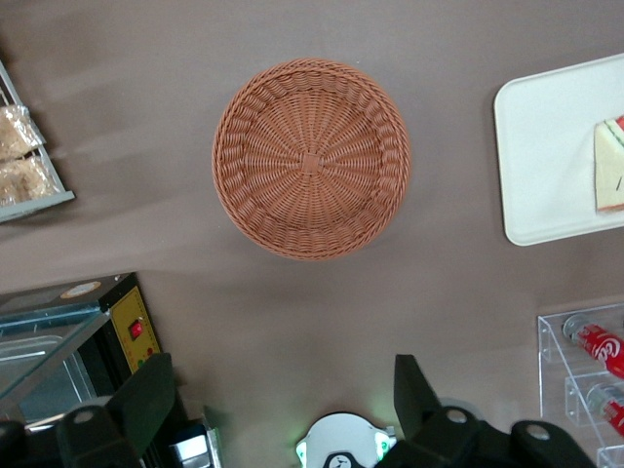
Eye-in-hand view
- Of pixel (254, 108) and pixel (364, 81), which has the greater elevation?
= pixel (364, 81)
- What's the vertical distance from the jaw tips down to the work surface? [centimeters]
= 47.9
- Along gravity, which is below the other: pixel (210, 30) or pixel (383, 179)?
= pixel (210, 30)
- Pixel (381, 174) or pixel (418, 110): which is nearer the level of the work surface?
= pixel (418, 110)
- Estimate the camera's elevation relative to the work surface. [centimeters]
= 62.1
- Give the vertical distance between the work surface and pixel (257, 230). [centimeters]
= 4.4
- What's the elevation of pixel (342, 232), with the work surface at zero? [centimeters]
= 2.9
